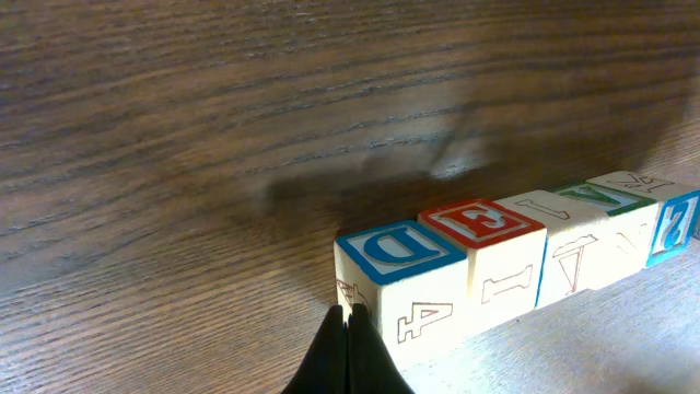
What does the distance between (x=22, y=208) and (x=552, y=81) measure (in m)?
0.17

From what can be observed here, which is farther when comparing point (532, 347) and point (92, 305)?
point (532, 347)

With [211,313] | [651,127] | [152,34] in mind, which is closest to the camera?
[152,34]

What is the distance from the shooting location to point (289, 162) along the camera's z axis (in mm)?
100

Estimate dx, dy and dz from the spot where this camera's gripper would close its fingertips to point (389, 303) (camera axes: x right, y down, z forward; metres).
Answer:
(0.011, -0.007, -0.006)

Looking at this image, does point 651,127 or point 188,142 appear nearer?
point 188,142

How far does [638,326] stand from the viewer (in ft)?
0.75

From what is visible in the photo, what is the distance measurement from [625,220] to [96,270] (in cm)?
16.5

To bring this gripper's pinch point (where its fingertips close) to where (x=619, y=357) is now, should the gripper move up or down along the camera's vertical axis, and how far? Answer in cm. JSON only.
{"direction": "down", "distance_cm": 7.1}

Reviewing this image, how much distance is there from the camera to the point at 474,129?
124 millimetres

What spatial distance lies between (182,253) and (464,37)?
106 millimetres

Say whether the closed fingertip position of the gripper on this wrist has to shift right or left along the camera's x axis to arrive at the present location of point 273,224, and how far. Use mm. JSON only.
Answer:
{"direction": "left", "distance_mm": 21}

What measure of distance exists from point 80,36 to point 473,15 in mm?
105

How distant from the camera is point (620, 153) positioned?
0.537 ft

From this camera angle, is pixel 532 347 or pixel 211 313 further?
pixel 532 347

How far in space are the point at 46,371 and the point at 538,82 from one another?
6.91 inches

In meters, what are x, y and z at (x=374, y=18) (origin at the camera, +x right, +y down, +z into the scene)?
(0.007, -0.050, 0.098)

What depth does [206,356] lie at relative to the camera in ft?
0.35

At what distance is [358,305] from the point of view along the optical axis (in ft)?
0.30

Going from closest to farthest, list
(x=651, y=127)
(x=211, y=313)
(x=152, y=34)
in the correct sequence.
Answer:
1. (x=152, y=34)
2. (x=211, y=313)
3. (x=651, y=127)

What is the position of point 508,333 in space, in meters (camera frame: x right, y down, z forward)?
(0.076, 0.065, 0.169)

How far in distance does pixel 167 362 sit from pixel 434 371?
10.8 cm

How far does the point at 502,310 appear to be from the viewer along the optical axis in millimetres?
109

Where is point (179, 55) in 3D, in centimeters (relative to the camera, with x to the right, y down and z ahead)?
(-4.0, -3.3, 8.2)

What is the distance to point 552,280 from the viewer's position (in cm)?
11.6

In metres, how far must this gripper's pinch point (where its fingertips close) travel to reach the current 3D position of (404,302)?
0.02

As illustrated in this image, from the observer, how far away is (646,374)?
0.26m
